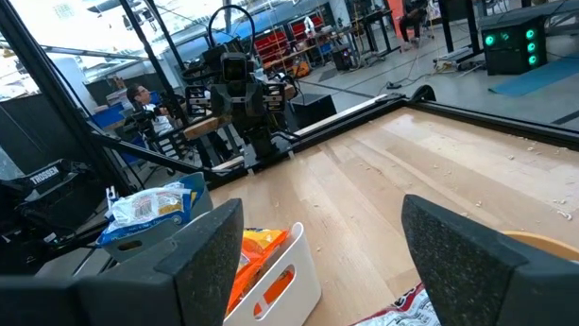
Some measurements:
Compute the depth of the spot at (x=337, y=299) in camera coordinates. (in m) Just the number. 0.31
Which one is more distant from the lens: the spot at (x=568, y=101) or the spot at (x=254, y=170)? spot at (x=568, y=101)
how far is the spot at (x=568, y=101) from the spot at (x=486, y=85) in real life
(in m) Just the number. 0.89
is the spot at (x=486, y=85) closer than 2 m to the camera No
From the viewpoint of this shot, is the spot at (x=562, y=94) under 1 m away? No
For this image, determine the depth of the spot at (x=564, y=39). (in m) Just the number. 2.79
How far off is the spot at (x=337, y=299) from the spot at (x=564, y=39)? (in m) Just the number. 3.73
